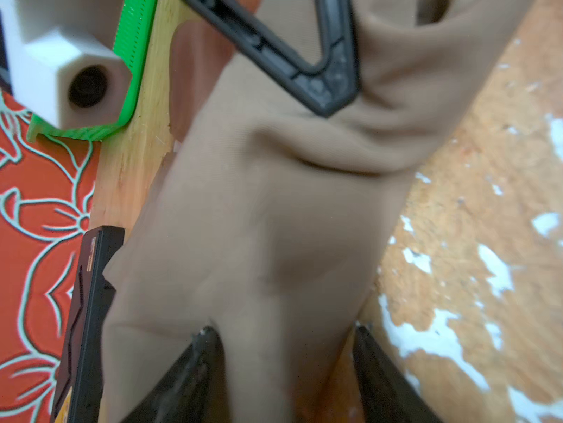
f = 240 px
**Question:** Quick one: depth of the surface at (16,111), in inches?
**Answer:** Around 16.3 inches.

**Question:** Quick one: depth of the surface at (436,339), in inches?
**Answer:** Around 3.2 inches.

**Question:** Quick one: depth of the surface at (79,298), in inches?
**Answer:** Around 11.7 inches.

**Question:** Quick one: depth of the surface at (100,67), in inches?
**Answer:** Around 3.2 inches.

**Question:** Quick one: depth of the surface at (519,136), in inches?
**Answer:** Around 2.9 inches.

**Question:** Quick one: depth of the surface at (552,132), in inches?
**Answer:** Around 2.8 inches.

